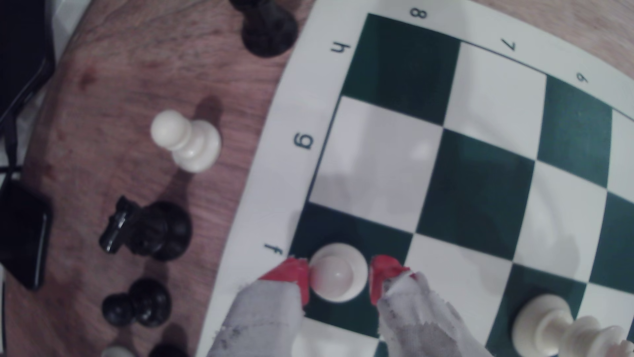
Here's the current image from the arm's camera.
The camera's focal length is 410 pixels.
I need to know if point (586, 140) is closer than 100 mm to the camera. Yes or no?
No.
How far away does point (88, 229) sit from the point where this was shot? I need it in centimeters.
I'd estimate 14.2 cm.
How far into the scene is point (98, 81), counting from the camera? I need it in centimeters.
15.2 cm or so.
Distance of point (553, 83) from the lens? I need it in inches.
Approximately 5.4 in.
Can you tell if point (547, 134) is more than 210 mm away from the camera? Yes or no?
No.
